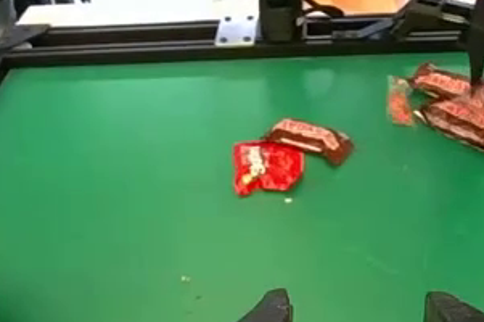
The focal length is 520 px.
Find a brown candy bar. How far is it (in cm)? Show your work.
Pixel: (315, 140)
Endpoints: (275, 125), (350, 153)
Size in pixels = √((350 − 275)² + (153 − 125)²) = 80 px
Real size ≈ 8.3 cm
Distance from the camera = focal length × real size ÷ size in pixels = 520 × 8.3 ÷ 80 = 54.0 cm
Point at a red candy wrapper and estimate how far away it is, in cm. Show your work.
Pixel: (266, 161)
Endpoints: (233, 169), (301, 169)
Size in pixels = 301 − 233 = 68 px
Real size ≈ 6.7 cm
Distance from the camera = focal length × real size ÷ size in pixels = 520 × 6.7 ÷ 68 = 51.2 cm
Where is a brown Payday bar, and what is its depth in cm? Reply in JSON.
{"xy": [452, 116], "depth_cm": 54.8}
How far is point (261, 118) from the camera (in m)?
0.581
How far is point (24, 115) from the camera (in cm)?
60.4
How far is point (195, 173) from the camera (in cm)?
52.8
